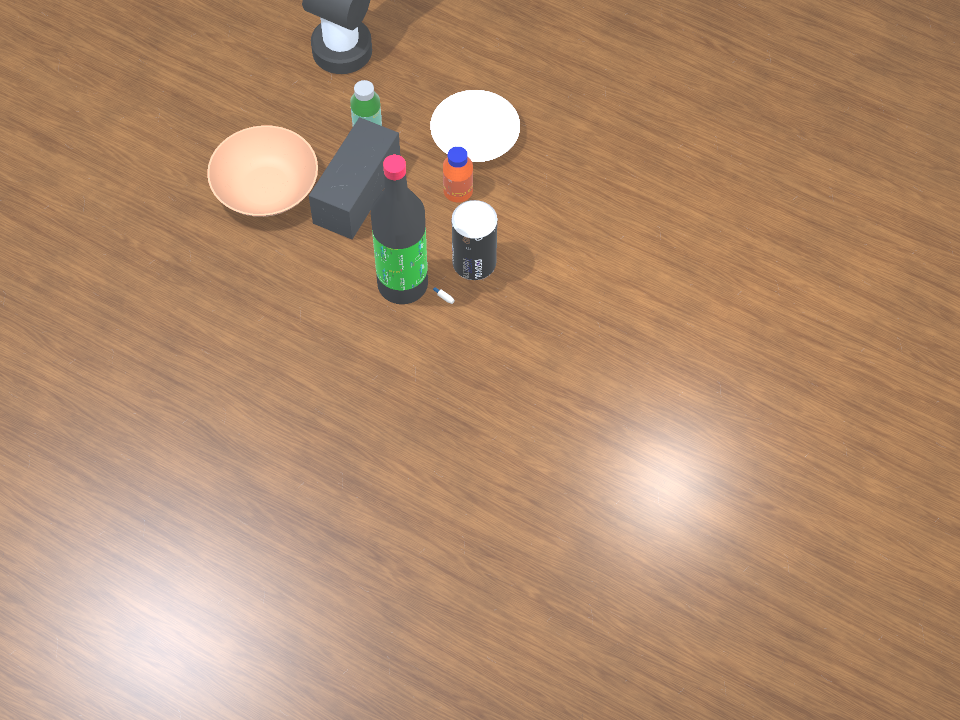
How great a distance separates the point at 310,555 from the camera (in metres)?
2.250

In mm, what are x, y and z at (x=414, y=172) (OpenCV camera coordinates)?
(-102, -292, 2563)

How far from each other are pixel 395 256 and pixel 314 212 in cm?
21.4

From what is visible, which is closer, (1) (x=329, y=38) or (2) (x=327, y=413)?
(2) (x=327, y=413)

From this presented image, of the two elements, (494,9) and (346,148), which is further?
(494,9)

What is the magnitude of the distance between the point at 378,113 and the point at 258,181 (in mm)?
214

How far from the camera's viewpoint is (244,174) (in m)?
2.554

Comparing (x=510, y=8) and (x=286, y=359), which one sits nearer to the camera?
(x=286, y=359)

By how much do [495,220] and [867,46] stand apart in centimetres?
75.4

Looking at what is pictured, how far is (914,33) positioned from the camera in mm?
2703

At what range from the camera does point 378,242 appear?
7.619ft

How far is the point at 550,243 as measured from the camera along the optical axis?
8.201ft

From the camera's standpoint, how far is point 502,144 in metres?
2.577

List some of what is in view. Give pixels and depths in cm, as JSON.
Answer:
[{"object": "bottle", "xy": [365, 103], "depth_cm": 251.9}, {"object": "bowl", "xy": [262, 170], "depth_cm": 255.8}]

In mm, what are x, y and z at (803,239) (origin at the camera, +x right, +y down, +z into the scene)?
(492, -183, 2505)

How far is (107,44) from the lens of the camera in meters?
2.685

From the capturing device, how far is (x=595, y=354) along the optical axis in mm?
2406

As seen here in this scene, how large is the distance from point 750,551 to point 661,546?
12.2 cm
